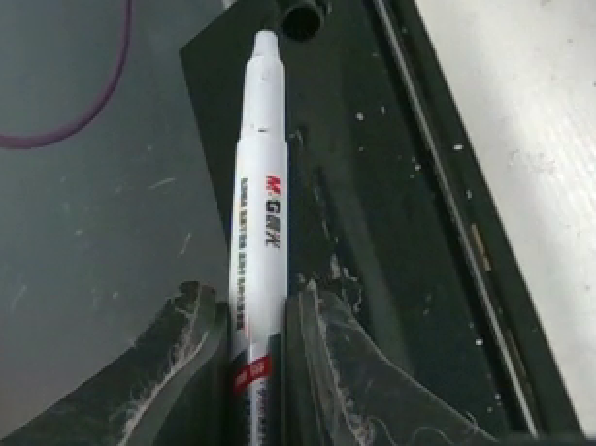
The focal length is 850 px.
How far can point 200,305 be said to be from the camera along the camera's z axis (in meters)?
0.126

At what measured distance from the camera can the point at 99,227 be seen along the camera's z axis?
0.574m

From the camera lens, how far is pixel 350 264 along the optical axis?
0.427 m

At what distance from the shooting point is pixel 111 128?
57.5cm

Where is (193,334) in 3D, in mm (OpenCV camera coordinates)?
(-14, 15, 114)

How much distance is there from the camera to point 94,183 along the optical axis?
22.99 inches

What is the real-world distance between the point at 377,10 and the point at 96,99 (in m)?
0.245

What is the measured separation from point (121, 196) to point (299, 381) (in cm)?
46.7

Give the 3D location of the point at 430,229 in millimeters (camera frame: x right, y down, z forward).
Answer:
(62, 3, 399)

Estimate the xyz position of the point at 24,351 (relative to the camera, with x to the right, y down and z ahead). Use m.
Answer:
(-0.204, 0.096, 0.624)

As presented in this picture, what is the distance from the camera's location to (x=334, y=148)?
440mm

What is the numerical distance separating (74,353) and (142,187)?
130 mm

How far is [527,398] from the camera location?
1.187 ft

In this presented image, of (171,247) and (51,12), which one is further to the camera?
(51,12)

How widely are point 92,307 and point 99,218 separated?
0.061 metres

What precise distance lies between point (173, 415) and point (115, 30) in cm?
53.3

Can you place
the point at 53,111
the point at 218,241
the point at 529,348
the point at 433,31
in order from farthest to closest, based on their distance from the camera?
the point at 53,111
the point at 218,241
the point at 433,31
the point at 529,348

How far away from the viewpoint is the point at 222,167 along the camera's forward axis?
0.491 m

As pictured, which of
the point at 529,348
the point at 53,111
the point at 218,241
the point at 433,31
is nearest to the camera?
the point at 529,348

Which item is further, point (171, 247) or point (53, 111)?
point (53, 111)

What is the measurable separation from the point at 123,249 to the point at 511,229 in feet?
0.911

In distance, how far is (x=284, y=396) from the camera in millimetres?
126
